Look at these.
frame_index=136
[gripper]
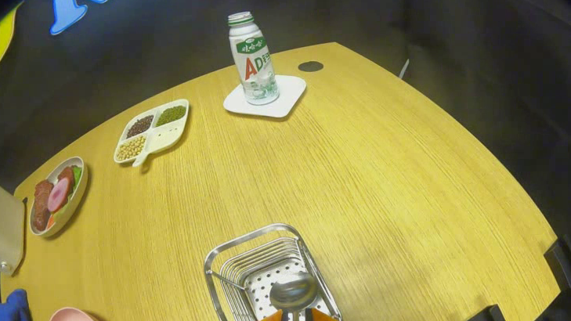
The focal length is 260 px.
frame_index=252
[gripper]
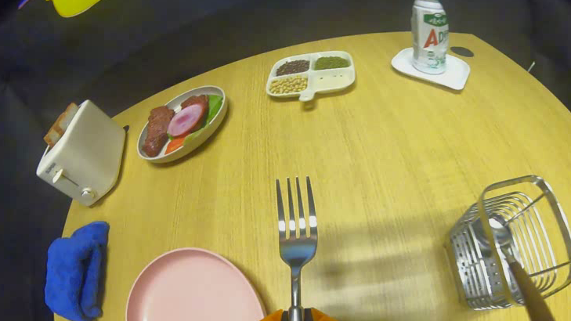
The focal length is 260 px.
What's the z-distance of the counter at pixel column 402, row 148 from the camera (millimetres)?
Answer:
Somewhere near 307 mm.
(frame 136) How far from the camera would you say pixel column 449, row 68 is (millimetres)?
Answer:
Around 562 mm.
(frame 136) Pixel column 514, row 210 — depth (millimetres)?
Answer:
237 mm or so.
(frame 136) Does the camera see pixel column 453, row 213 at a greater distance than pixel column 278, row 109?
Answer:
No
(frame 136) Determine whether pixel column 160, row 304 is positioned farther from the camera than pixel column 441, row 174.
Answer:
No
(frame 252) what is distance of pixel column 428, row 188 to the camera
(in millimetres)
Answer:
It's about 259 mm away.
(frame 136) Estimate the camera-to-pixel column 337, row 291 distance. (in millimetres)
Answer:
About 213 mm.
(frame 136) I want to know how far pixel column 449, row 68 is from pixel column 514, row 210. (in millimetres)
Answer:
That's roughly 512 mm.
